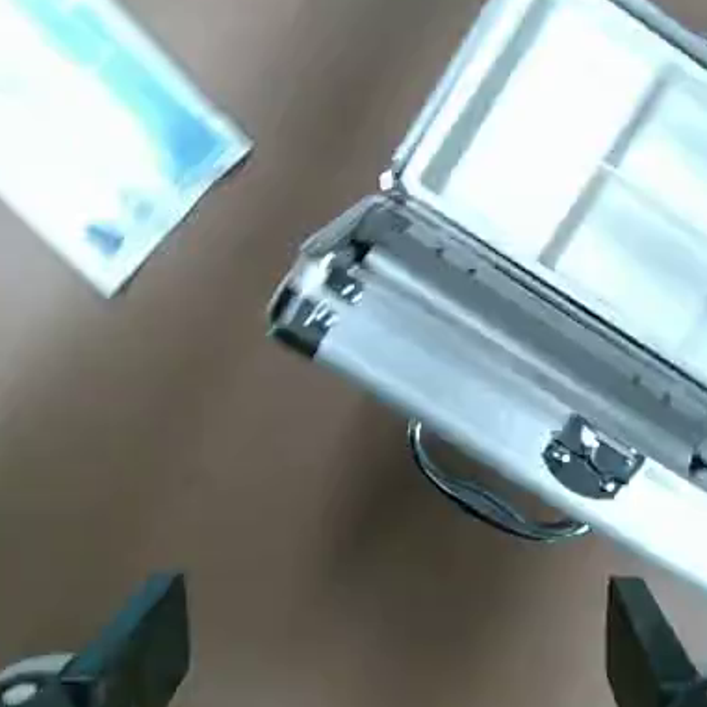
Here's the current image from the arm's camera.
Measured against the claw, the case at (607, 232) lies right.
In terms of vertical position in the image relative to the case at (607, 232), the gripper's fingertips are further down.
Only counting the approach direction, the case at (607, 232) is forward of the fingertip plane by 29.3 cm.
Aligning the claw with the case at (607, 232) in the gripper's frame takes 10.5 cm right and 8.7 cm up.
